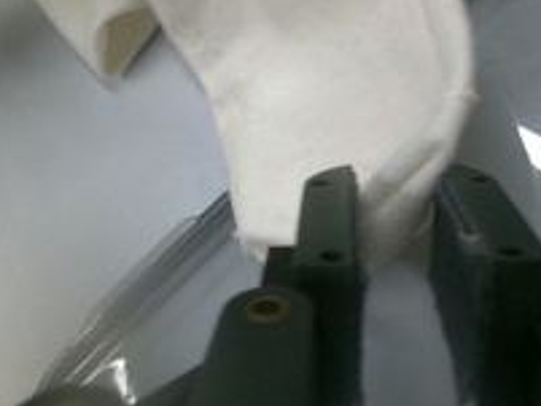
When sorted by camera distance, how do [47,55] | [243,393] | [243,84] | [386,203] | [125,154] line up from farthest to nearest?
[47,55] > [125,154] > [243,84] > [386,203] > [243,393]

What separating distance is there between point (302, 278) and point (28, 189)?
0.17m

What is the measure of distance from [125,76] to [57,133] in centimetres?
3.3

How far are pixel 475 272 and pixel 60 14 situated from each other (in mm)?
193

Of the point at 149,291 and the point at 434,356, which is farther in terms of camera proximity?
the point at 149,291

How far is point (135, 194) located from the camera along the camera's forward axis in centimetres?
18.6

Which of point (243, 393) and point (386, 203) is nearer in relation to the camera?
point (243, 393)

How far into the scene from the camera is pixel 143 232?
175 millimetres

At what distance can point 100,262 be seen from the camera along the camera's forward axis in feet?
0.59

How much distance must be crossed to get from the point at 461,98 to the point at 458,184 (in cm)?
1.5

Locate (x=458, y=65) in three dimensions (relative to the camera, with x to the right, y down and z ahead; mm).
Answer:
(31, -23, 93)

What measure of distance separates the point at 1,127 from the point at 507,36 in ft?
0.67

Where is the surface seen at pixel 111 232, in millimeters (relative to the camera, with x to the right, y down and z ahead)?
(-47, 9, 184)

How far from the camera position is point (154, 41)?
0.22m

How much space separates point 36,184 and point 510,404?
0.19 metres

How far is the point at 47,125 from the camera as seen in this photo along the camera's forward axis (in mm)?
234

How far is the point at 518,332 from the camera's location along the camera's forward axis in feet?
0.22

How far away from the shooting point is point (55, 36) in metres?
0.26

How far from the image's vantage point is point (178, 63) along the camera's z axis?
0.20 m

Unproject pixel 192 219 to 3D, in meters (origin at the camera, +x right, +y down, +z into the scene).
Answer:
(-0.021, 0.004, 0.166)

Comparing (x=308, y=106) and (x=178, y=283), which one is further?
(x=178, y=283)

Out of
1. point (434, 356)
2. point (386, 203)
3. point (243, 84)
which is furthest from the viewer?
point (243, 84)

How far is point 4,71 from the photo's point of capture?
275 mm
